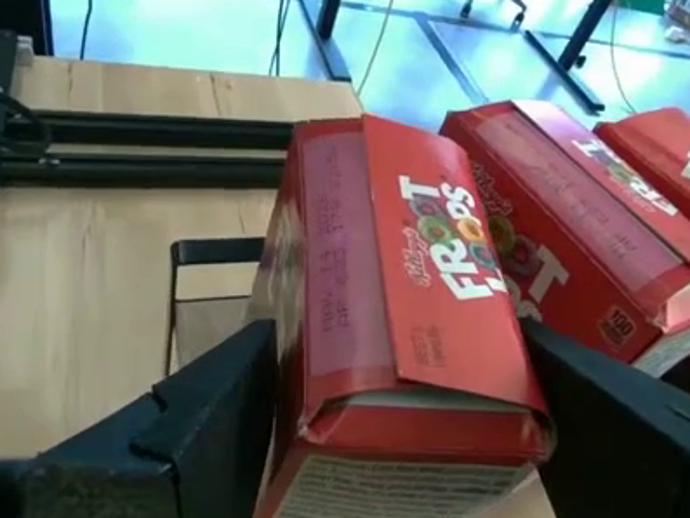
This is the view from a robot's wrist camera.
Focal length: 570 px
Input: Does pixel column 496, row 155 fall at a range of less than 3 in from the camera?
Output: No
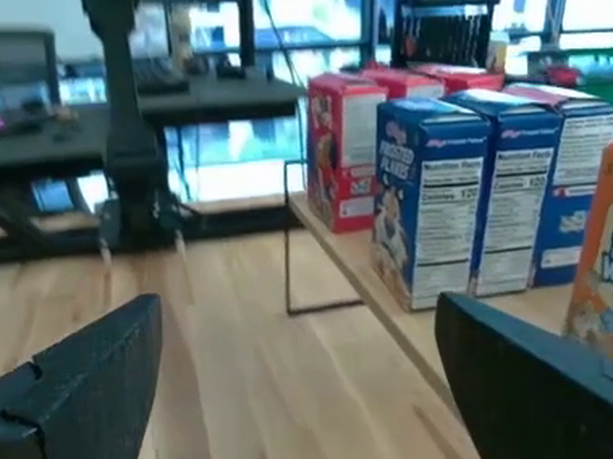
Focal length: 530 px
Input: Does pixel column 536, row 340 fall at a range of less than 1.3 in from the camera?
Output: No
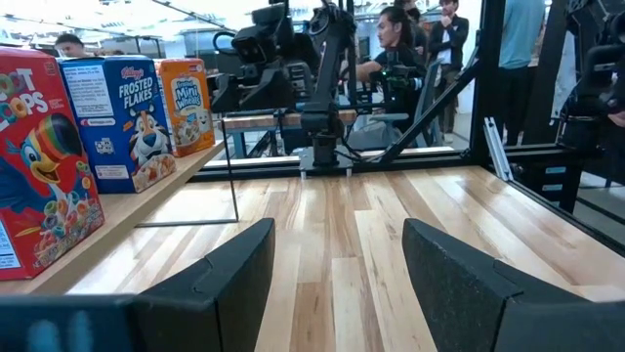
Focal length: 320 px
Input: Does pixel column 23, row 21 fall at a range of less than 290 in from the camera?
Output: Yes
